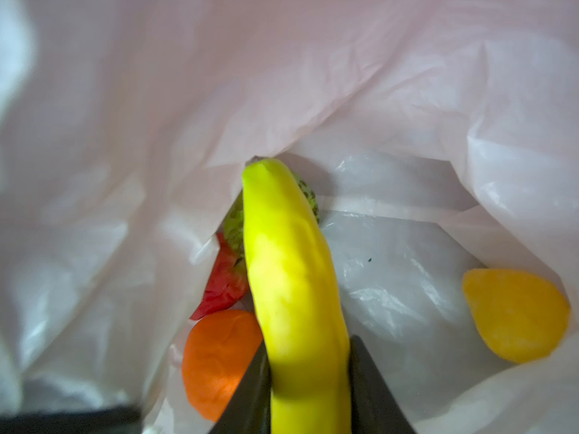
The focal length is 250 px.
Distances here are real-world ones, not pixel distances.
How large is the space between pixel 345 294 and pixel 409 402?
8.6cm

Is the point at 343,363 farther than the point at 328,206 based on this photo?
No

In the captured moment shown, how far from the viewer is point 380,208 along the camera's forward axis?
221 millimetres

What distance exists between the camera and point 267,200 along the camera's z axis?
8.4cm

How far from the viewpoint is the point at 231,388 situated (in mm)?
185

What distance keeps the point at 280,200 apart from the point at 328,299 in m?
0.033

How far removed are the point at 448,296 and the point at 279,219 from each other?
0.585 feet

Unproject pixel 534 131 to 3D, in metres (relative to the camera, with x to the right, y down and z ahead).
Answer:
(0.075, -0.024, 0.070)

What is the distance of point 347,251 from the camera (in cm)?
22.4

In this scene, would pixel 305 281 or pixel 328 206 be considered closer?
pixel 305 281

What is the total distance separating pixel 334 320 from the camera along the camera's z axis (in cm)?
7.9

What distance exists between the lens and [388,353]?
19.7 centimetres

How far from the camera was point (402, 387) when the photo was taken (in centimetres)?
18.9

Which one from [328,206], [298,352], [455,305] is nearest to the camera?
[298,352]

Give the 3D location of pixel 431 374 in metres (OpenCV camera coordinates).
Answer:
(0.108, 0.111, 0.184)

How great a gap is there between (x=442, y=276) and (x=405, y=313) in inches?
1.61

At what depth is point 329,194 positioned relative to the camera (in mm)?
240

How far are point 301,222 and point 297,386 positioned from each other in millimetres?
45

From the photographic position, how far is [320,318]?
77mm

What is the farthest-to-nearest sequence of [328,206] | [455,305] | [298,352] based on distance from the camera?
[328,206], [455,305], [298,352]

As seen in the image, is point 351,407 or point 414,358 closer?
point 351,407

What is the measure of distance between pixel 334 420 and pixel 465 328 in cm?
16.3

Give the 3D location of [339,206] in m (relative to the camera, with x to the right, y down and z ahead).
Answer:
(0.048, -0.009, 0.234)
